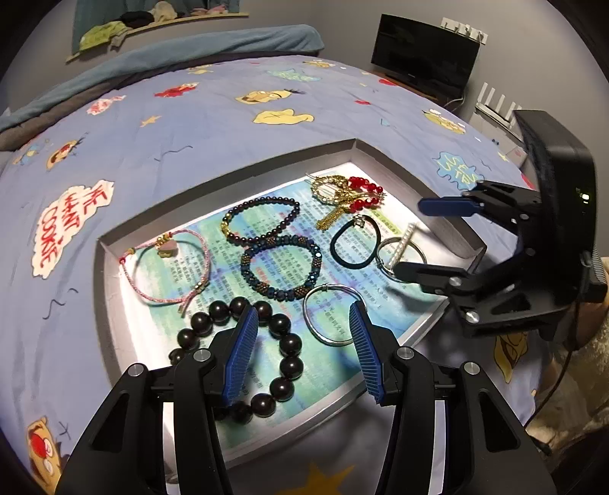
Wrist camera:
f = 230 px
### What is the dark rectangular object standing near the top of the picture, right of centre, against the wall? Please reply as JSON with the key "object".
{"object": "television or monitor"}

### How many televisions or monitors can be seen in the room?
There is one.

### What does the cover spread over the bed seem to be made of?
It seems to be made of fabric.

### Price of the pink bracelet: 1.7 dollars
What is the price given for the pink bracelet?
The pink bracelet's price is 1.7 dollars.

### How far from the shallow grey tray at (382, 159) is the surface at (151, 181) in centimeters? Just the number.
26.9

